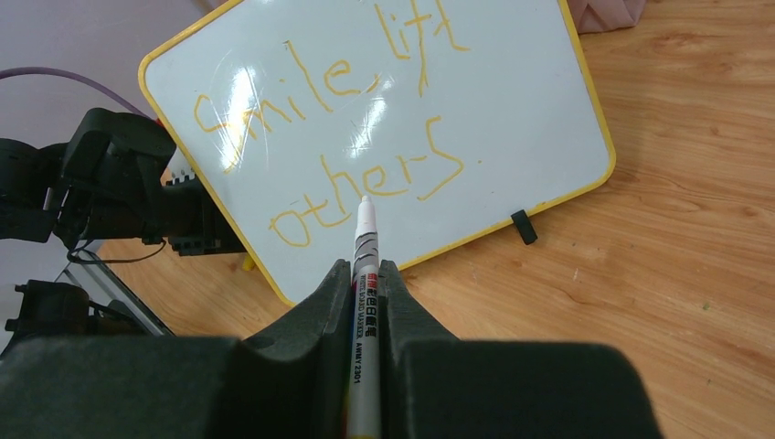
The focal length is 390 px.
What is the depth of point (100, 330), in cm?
49.1
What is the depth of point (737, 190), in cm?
31.9
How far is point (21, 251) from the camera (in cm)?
66.7
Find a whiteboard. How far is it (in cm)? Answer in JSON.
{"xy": [415, 102], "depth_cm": 32.9}
